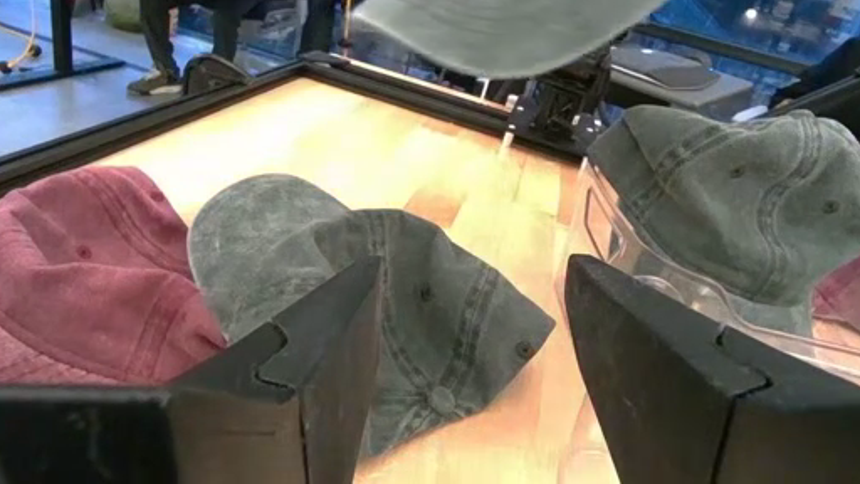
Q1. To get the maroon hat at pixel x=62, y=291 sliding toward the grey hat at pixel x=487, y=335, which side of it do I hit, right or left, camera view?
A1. Left.

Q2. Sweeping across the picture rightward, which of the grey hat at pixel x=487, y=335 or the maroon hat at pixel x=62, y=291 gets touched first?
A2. The maroon hat.

